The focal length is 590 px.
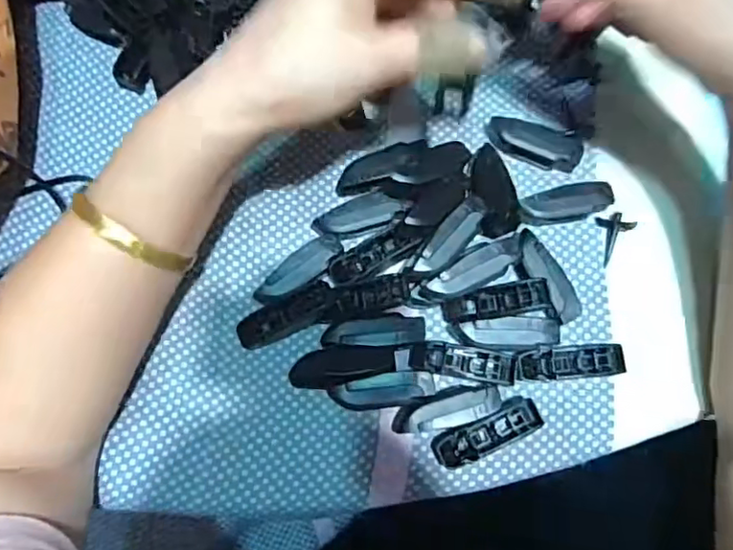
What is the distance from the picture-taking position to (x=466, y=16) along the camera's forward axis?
0.378 metres

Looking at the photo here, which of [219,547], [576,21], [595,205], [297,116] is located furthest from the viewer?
[219,547]

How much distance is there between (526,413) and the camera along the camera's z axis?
311 mm

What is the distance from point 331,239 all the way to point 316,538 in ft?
1.124

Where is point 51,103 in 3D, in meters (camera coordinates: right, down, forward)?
(-0.196, -0.107, 0.366)

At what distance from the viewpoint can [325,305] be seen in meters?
0.327

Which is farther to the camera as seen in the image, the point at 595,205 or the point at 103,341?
the point at 595,205

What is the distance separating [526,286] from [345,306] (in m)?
0.098

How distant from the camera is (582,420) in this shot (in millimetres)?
320

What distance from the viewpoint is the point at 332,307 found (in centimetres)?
32.7

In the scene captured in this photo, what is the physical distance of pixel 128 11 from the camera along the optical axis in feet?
1.118

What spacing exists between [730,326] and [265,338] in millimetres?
242

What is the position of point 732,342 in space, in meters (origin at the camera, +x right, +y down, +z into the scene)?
(0.186, 0.034, 0.303)

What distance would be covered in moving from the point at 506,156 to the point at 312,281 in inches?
5.41

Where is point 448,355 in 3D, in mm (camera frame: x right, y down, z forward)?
(44, 44, 319)

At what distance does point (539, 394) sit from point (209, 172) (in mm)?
207

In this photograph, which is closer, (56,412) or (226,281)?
(56,412)

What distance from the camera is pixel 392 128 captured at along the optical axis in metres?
0.358

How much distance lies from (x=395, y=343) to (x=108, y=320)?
142mm

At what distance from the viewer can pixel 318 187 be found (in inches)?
13.78

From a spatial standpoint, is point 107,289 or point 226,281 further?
point 226,281

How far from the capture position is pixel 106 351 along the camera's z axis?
27.5 centimetres

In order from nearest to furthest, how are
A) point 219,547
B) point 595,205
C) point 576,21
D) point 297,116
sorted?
point 297,116
point 576,21
point 595,205
point 219,547
